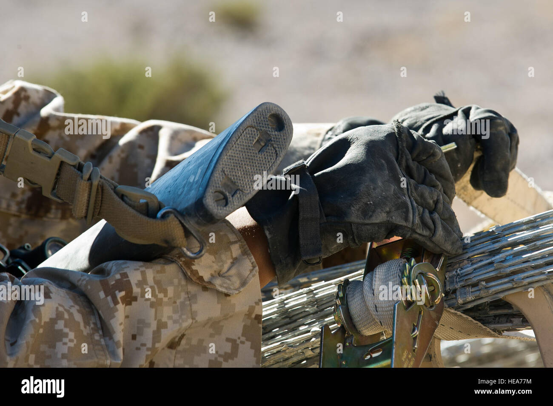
### i need the depth for the yellow metal ratchet buckle
Reply in plain English.
The picture puts the yellow metal ratchet buckle at a depth of 94.2 centimeters.

### Whats the length of the metal d-ring
Reply in plain English.
The longest measurement of the metal d-ring is around 5.5 centimeters.

### For my lab report, what is the width of the black webbing strap? Reply in plain English.
Width-wise, the black webbing strap comes in at 2.0 centimeters.

### the black leather glove at (359, 199), width
Reply in plain English.
The breadth of the black leather glove at (359, 199) is about 11.3 centimeters.

